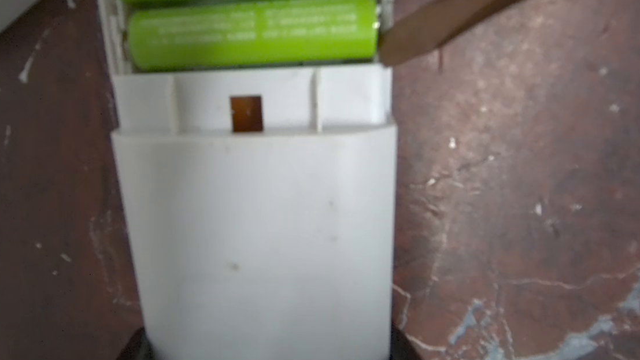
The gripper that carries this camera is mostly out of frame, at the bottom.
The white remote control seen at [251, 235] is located 3.9 centimeters from the end effector's fingertips.
